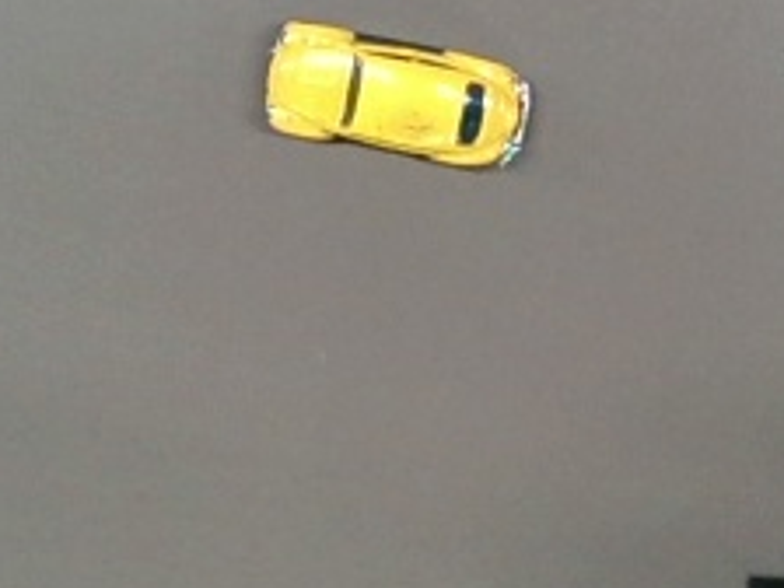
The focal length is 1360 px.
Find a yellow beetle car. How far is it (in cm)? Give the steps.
Location: (341, 85)
Endpoints: (271, 73), (526, 120)
Size in the image = √((526 - 271)² + (120 - 73)²) = 259 px
Physical size ≈ 10.7 cm
Distance from the camera = focal length × physical size / size in the image = 1360 × 10.7 / 259 = 56.2 cm
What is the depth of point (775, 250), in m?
0.585
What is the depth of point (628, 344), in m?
0.590
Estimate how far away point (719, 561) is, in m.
0.596
